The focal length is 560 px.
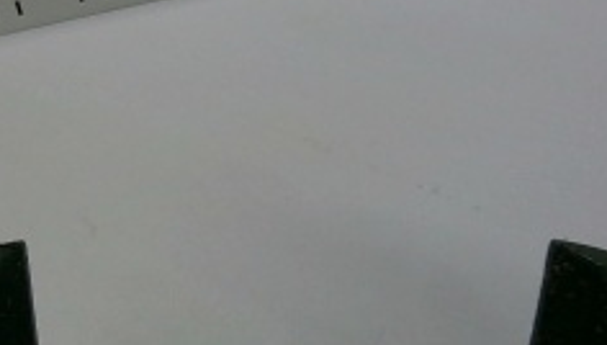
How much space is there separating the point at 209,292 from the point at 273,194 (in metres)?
0.046

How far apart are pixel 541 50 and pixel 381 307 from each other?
0.558ft

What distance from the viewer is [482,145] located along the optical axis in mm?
221

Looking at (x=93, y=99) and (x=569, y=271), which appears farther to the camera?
(x=93, y=99)

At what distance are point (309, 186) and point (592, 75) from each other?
143mm

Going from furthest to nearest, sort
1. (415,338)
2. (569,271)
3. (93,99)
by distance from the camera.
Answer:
(93,99), (415,338), (569,271)

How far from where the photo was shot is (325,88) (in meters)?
0.245

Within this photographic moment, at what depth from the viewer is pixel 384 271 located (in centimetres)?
17.1

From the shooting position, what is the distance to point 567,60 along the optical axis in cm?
27.0

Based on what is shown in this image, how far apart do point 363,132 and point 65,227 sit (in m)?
0.116

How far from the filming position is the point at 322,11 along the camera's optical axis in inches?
11.72

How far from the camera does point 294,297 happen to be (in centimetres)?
16.2

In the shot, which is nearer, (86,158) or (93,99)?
(86,158)

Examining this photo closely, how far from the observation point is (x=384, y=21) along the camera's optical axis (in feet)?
0.957

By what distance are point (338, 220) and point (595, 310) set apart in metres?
0.104

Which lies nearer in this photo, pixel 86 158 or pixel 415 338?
pixel 415 338

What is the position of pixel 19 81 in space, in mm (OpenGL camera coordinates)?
(-127, 41, -241)

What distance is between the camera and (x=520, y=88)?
25.1cm

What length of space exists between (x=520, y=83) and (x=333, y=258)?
0.429 ft

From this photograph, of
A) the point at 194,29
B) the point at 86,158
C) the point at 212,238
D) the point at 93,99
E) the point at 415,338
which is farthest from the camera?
the point at 194,29

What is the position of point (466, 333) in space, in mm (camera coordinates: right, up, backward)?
(44, -44, -157)

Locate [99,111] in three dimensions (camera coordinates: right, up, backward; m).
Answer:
(-0.085, 0.025, -0.226)

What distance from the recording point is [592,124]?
9.17 inches
